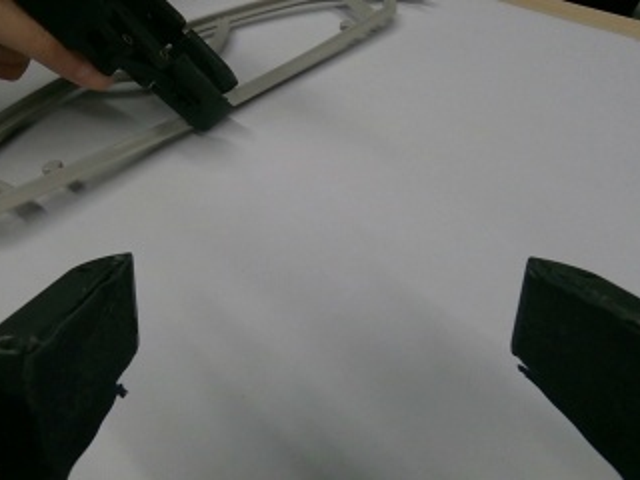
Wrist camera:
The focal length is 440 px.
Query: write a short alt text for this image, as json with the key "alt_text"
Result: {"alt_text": "view between two dark gripper fingers over a white surface, with a hand, a black device and a grey frame at the upper left"}
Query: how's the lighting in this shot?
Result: dim, with soft shadows
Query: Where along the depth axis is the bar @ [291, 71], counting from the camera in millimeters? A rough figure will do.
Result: 293 millimetres.
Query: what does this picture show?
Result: a gripper's two dark fingers hover over a mostly empty white surface, while a hand at the top left holds a black device against a thin grey frame.
